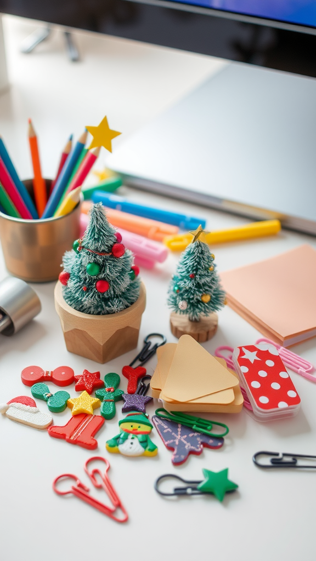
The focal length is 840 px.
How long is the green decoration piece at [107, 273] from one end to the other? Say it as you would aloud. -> Ten centimetres.
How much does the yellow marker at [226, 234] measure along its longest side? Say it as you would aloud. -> Thirteen centimetres.
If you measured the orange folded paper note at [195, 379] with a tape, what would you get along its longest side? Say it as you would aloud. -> Eight centimetres.
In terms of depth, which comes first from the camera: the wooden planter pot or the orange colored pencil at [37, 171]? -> The wooden planter pot.
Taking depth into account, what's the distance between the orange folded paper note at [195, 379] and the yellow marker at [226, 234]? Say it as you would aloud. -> Twenty-five centimetres.
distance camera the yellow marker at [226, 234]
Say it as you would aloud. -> Ninety-three centimetres.
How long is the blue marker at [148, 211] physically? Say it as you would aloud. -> Thirteen centimetres.
